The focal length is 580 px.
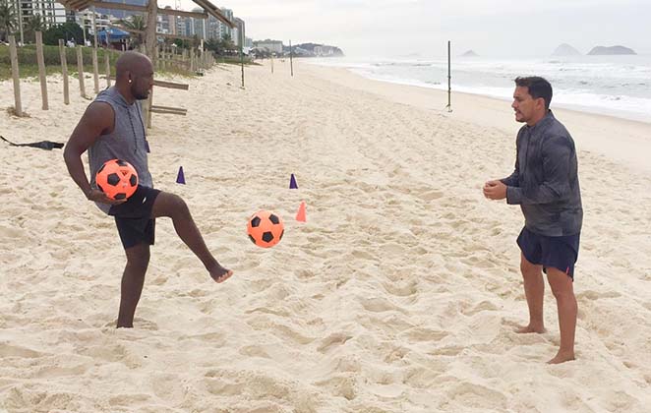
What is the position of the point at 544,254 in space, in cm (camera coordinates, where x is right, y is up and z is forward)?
(134, -29, 352)

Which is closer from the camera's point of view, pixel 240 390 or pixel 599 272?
pixel 240 390

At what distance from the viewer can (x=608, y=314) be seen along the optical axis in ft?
14.1

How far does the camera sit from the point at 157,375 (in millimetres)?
3275

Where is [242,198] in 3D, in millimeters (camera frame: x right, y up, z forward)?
(-1068, 107, 7395)

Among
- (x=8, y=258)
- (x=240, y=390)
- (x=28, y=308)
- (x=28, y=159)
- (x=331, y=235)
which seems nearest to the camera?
(x=240, y=390)

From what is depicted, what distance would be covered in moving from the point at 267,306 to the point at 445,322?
1.32 meters

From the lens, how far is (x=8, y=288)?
445cm

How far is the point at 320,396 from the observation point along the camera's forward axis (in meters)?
3.09

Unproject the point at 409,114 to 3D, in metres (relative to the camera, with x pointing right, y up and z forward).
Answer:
(2.61, 2.85, 17.84)

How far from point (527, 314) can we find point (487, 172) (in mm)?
5477

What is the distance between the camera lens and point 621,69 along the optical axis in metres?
49.2

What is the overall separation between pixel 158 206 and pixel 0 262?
238 centimetres

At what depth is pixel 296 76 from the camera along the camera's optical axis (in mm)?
48062

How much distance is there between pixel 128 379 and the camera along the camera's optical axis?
127 inches

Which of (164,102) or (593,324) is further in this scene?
(164,102)

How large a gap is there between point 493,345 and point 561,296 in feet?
1.95

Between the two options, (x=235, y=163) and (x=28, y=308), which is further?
(x=235, y=163)

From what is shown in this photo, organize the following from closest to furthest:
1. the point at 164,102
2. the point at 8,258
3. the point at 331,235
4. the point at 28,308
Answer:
the point at 28,308
the point at 8,258
the point at 331,235
the point at 164,102

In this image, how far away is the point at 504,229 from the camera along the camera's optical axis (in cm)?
639

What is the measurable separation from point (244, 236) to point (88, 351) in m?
2.54

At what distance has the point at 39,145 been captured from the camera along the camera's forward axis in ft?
29.3

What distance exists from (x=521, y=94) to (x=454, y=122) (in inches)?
530
